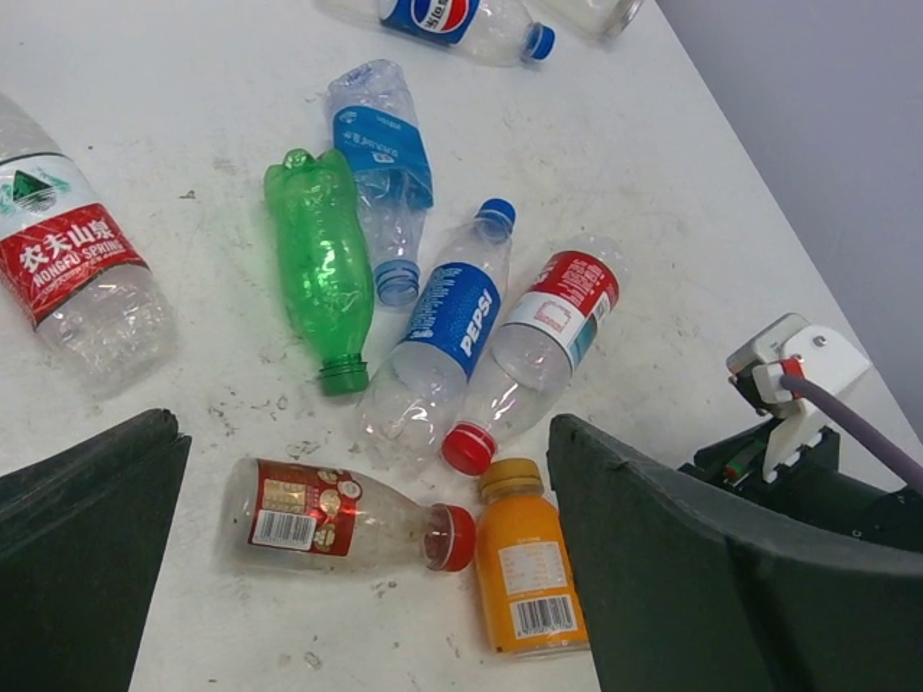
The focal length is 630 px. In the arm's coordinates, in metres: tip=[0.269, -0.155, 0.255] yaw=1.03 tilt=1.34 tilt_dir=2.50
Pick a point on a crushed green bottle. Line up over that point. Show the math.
Crushed green bottle: at (320, 265)
Where the gripper would land: (208, 549)
Gap right in the image ~ 0.040 m
Gap up in the image ~ 0.168 m
Image right, in the arm's axes = (cos(yaw), sin(yaw)) = (cos(1.03), sin(1.03)) = (0.515, 0.857)
Image up, in the arm's axes = (-sin(yaw), cos(yaw)) = (-0.857, 0.515)
Move = gap right * image right + gap up * image up = 0.040 * (0.515, 0.857) + 0.168 * (-0.857, 0.515) = (-0.123, 0.121) m
Target = tip + move = (0.269, -0.155) + (-0.123, 0.121) = (0.146, -0.034) m
Length of the move = sqrt((-0.123)**2 + 0.121**2) = 0.173 m
Already lined up (within 0.02 m)? 0.173 >= 0.02, so no
